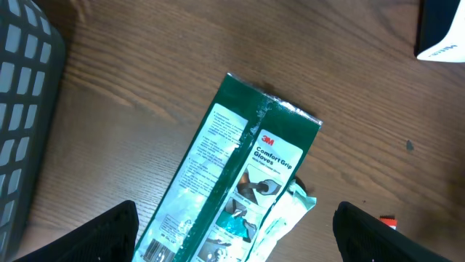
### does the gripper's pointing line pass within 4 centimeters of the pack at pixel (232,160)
no

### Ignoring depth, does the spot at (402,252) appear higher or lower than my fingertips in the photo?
lower

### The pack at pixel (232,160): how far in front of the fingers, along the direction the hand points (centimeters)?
18.3 centimeters

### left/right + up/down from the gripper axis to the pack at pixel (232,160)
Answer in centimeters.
left by 0.1 centimeters; down by 9.3 centimeters

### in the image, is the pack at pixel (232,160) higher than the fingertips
yes

